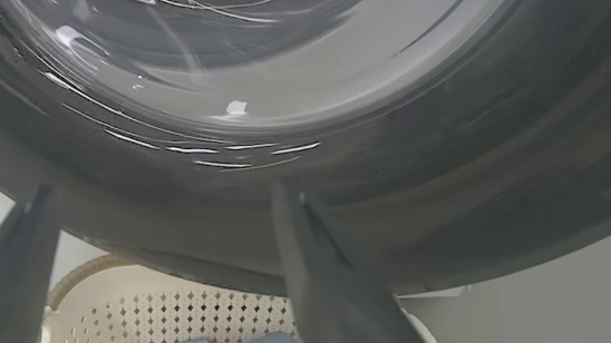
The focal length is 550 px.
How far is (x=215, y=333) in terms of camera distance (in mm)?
514

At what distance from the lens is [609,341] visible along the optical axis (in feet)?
2.066

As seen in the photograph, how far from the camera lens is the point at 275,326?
1.689 ft

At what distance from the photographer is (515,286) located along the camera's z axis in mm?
660

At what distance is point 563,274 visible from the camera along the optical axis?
683 millimetres
